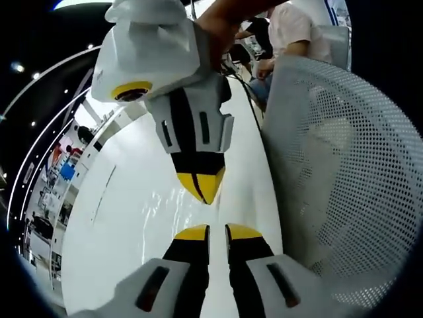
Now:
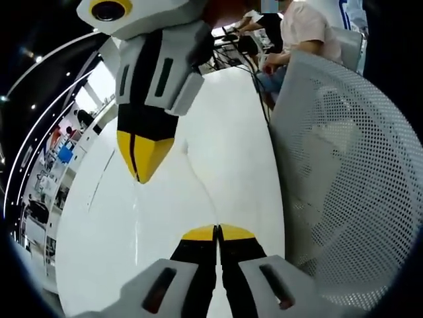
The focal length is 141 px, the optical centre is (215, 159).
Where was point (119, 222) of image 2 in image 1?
[123, 237]
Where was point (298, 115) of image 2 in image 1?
[293, 118]
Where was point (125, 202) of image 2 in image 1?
[129, 217]
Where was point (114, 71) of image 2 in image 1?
hidden
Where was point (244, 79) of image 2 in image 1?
[238, 89]
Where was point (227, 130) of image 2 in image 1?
hidden
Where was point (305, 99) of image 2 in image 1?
[298, 101]
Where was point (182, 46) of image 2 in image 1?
moved
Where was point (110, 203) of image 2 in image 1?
[114, 218]
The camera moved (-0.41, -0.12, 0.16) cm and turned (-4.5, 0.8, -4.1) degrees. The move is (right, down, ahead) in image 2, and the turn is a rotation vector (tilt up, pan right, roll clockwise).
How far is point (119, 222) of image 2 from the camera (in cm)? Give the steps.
Match in image 1: (123, 237)
Lens distortion: too large to triangulate
Depth by eye ≈ 24.7 cm
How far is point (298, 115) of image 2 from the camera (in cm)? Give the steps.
Match in image 1: (293, 118)
Lens distortion: too large to triangulate
Depth by eye ≈ 17.4 cm
